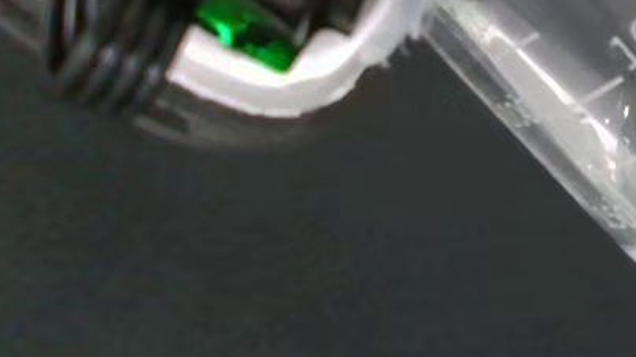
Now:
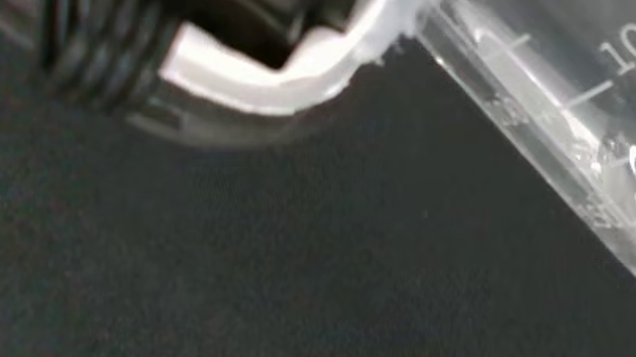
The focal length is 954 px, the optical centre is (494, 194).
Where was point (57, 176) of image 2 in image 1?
[50, 276]
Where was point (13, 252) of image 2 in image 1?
[11, 356]
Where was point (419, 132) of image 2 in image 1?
[407, 190]
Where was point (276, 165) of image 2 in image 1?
[265, 240]
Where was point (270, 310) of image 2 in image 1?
out of view
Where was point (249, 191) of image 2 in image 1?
[241, 269]
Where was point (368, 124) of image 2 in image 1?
[355, 189]
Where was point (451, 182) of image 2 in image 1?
[446, 236]
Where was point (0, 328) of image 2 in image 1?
out of view
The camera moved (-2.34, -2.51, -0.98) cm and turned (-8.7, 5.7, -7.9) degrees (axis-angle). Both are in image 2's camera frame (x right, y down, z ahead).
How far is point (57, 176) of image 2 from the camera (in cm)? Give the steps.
Match in image 1: (50, 276)
Lens distortion: small
Corrected for the turn = (50, 276) rotated by (8.7, -5.7, 7.9) degrees = (-71, 59)
Shift in x = -71 − 57 = -128 px
Pixels from centre = -71 − 494 = -565 px
Depth = (focal length × move right − pixels from centre × move ahead) ÷ shift = (954 × (-2.34) − (-565) × (-0.98)) ÷ (-128) = (-2232.36 − 553.7) ÷ (-128) = -2786.06 ÷ (-128) = 21.8 cm
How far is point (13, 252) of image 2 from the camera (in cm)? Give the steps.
Match in image 1: (11, 356)
Lens distortion: small
Corrected for the turn = (11, 356) rotated by (8.7, -5.7, 7.9) degrees = (-118, 137)
Shift in x = -118 − 13 = -131 px
Pixels from centre = -118 − 494 = -612 px
Depth = (focal length × move right − pixels from centre × move ahead) ÷ shift = (954 × (-2.34) − (-612) × (-0.98)) ÷ (-131) = (-2232.36 − 599.76) ÷ (-131) = -2832.12 ÷ (-131) = 21.6 cm
